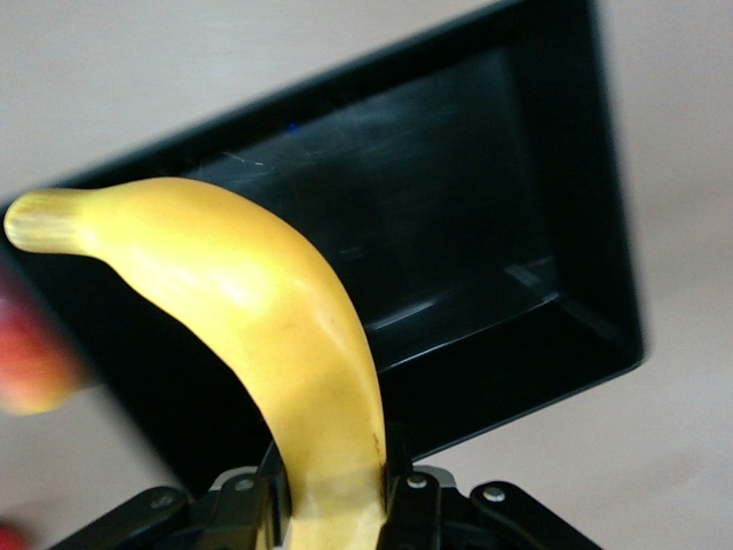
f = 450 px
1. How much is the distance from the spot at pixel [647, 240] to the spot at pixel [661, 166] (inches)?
2.5 in
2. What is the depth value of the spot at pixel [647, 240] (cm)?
38.3 cm
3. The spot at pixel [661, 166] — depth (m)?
0.361 m
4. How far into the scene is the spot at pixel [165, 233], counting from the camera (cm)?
10.6 cm
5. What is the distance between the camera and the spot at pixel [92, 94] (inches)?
11.1 in
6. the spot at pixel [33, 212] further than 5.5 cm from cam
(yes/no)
yes
